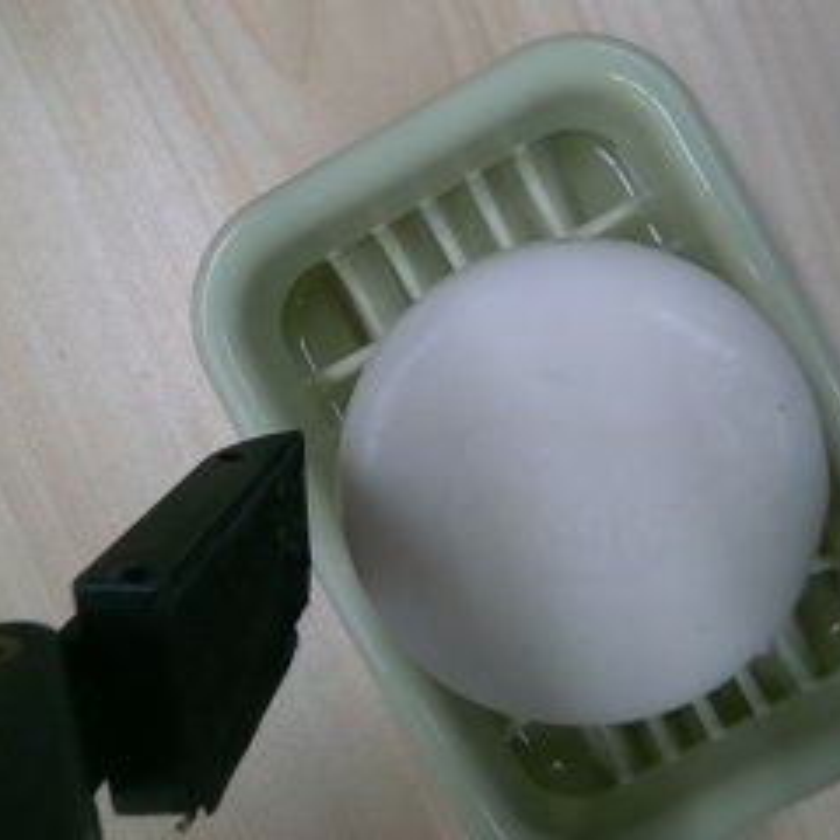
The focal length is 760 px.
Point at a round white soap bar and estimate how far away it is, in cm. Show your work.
Pixel: (586, 481)
Edge pixels: (337, 483), (827, 483)
Span in pixels = 827 − 337 = 490 px
Real span ≈ 6.2 cm
Depth = focal length × real span / span in pixels = 760 × 6.2 / 490 = 9.6 cm
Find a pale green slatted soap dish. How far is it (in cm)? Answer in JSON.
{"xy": [274, 264], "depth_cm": 11.7}
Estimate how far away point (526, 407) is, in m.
0.09
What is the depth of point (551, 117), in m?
0.11
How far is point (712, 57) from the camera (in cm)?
14.2
